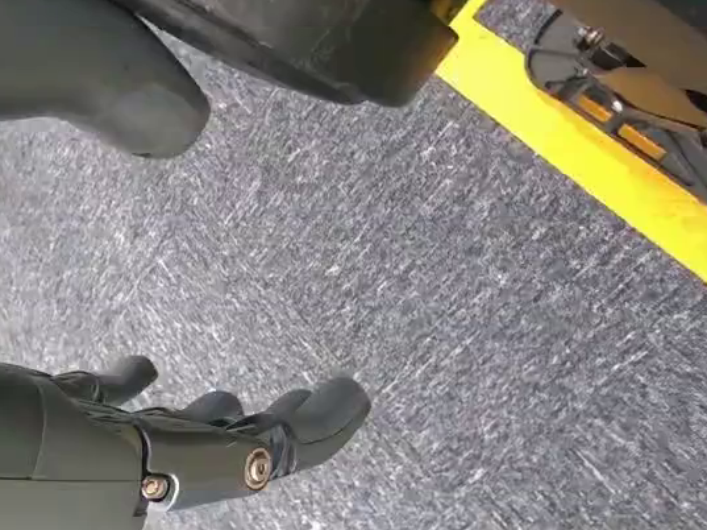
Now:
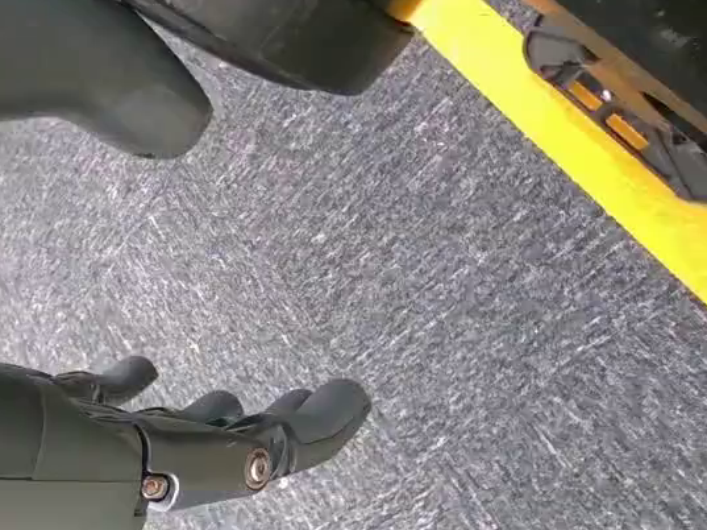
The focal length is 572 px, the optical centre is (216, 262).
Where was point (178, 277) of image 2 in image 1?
[191, 319]
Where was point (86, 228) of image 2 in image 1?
[95, 276]
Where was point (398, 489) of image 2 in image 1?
[437, 528]
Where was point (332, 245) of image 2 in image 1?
[347, 277]
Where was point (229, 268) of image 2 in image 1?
[243, 307]
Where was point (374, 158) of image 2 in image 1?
[383, 186]
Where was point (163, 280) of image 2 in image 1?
[176, 323]
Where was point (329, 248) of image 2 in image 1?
[345, 280]
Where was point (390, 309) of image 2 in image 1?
[412, 338]
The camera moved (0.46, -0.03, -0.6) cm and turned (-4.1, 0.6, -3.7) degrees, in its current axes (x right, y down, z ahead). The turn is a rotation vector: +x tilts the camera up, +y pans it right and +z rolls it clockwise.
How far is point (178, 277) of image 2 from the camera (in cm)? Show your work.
In image 1: (191, 319)
Lens distortion: small
With the camera's turn undone = (191, 319) rotated by (4.1, -0.6, 3.7) degrees = (183, 276)
Parallax in x = 183 - 178 = 5 px, too small to triangulate
Depth ~ 52.1 cm
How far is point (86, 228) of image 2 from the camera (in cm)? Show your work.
In image 1: (95, 276)
Lens distortion: small
With the camera's turn undone = (95, 276) rotated by (4.1, -0.6, 3.7) degrees = (89, 227)
Parallax in x = 89 - 86 = 3 px, too small to triangulate
Depth ~ 62.8 cm
